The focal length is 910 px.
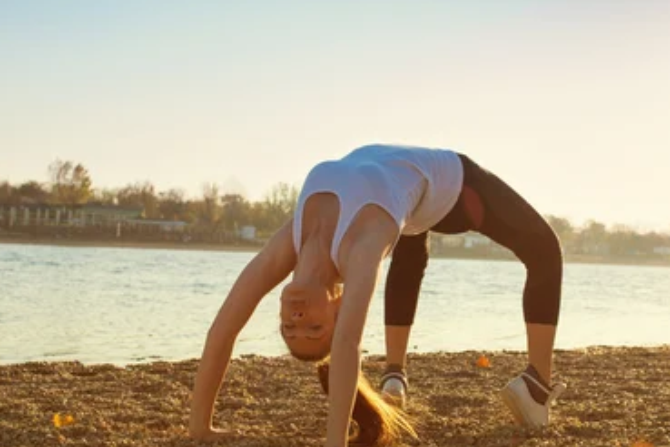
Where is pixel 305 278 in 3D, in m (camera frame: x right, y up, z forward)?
(-0.13, -0.25, 3.99)

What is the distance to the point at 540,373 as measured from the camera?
4.76m

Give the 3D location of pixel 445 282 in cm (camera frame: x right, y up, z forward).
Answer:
(386, -206, 3158)

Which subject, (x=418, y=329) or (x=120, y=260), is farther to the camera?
(x=120, y=260)

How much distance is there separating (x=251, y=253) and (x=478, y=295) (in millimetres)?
57329

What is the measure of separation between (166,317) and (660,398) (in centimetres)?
892

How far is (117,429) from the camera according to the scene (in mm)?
4551

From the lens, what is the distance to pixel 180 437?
14.2 ft

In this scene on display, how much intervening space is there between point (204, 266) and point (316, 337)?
39.0 m

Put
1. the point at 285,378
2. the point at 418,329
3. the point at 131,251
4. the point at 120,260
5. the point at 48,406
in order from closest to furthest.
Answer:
the point at 48,406
the point at 285,378
the point at 418,329
the point at 120,260
the point at 131,251

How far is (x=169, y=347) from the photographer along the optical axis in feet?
31.2

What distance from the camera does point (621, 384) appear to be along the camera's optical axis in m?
6.64

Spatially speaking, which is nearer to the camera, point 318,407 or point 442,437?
point 442,437

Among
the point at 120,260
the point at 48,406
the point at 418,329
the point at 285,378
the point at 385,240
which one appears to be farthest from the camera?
the point at 120,260

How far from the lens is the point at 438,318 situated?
14838 mm

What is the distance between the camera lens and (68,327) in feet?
37.2

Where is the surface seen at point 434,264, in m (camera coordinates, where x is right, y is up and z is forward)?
(6.87, -2.83, 62.44)

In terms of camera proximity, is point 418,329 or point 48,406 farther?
point 418,329

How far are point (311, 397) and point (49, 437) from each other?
2034 millimetres

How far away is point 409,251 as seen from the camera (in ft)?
18.1

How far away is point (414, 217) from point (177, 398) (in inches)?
83.3

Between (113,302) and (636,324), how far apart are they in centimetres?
922

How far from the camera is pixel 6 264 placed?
34.2 m
